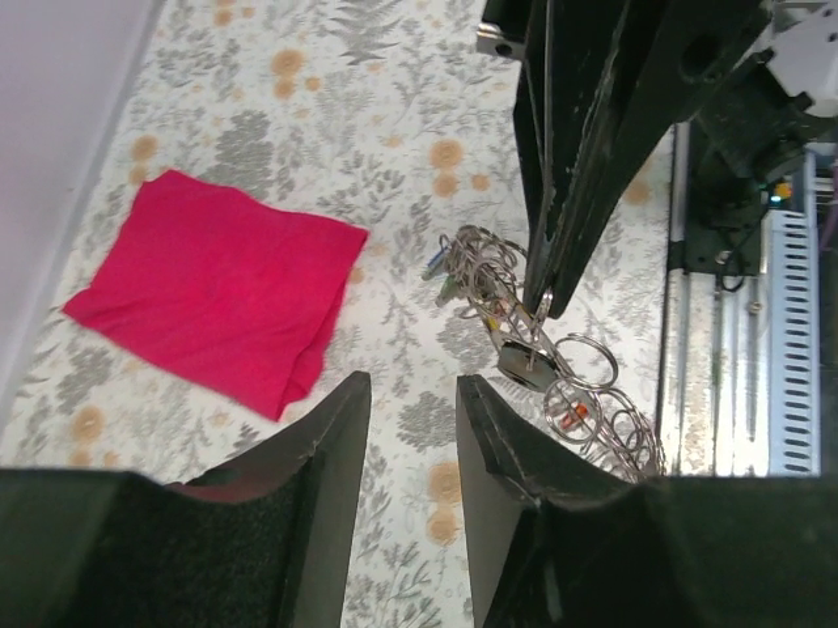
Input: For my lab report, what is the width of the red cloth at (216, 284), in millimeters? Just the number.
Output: 214
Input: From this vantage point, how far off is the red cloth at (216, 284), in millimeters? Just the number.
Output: 566
